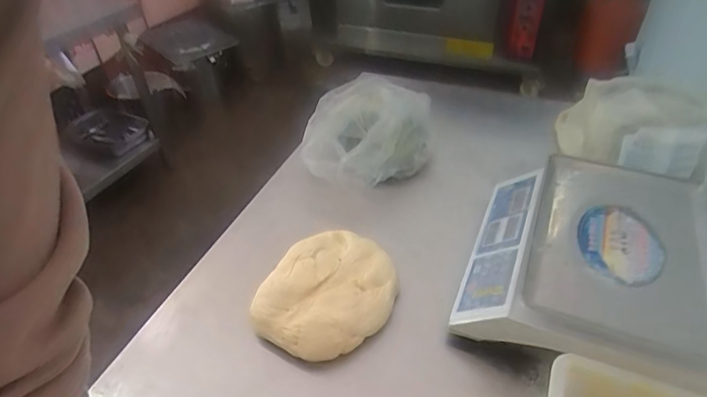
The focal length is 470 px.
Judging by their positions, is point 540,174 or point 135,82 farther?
point 135,82

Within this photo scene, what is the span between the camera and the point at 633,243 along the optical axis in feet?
2.171

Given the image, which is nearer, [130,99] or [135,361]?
[135,361]

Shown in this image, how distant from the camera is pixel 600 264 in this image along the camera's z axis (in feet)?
2.084

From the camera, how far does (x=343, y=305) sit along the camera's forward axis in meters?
0.682

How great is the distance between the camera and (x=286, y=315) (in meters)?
0.674

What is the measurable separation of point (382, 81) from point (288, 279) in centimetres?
61.1

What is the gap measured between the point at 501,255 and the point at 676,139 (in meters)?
0.374

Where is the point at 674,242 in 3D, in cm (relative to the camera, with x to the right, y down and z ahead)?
(43.9, 6.0, 64.7)

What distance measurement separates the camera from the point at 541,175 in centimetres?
79.7

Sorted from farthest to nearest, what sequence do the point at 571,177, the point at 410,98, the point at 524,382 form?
1. the point at 410,98
2. the point at 571,177
3. the point at 524,382

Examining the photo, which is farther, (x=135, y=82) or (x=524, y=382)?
(x=135, y=82)

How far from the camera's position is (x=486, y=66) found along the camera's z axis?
8.752 feet

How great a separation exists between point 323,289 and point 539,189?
0.386 metres

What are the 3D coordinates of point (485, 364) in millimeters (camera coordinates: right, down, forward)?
(185, 234, 664)

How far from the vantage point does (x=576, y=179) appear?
2.483 feet

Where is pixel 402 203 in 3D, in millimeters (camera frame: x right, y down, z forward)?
(94, 9, 914)

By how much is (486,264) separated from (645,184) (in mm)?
281

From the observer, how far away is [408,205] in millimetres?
908

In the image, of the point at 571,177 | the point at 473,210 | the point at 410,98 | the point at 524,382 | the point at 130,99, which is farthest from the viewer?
the point at 130,99

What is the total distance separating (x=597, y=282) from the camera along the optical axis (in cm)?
60.7

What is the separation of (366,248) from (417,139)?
0.304 m

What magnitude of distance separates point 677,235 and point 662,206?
0.058 m
